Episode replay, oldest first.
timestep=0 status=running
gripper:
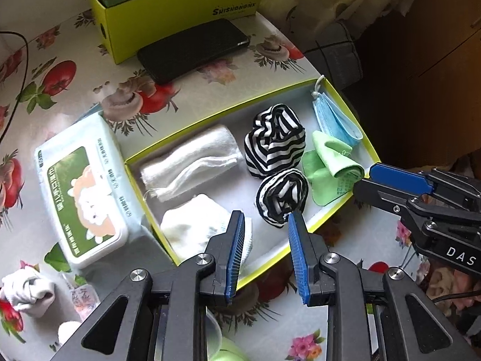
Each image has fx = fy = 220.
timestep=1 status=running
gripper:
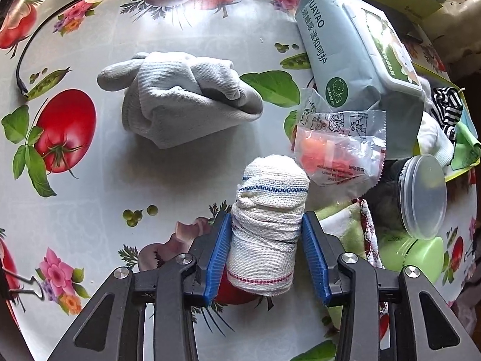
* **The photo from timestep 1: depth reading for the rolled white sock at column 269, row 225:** 4 inches.
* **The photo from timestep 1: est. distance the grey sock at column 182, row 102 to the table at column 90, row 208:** 4 inches.
